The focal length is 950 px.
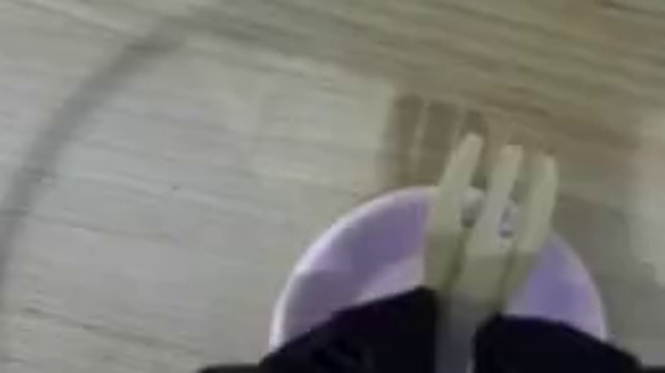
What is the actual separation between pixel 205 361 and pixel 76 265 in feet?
0.124

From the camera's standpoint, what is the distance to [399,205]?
0.714 ft

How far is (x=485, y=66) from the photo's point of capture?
0.227 meters

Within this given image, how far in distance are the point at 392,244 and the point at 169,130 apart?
59 mm

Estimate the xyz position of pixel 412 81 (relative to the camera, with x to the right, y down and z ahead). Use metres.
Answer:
(0.019, -0.025, 0.227)

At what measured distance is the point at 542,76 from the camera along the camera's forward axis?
22.6 cm

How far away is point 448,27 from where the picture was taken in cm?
22.7

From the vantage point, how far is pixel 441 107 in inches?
8.95

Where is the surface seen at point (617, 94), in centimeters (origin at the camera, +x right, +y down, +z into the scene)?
(6.9, -2.3, 22.6)

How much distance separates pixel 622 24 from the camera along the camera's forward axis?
0.738 feet

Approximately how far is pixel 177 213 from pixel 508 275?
0.269 feet

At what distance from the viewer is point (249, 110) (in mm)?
229

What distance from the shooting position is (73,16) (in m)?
0.230

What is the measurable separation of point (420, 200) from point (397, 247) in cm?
1.3

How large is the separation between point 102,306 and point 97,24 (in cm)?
6.6

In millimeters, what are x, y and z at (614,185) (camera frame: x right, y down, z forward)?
(69, 0, 227)

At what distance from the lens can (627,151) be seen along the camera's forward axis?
0.742 feet
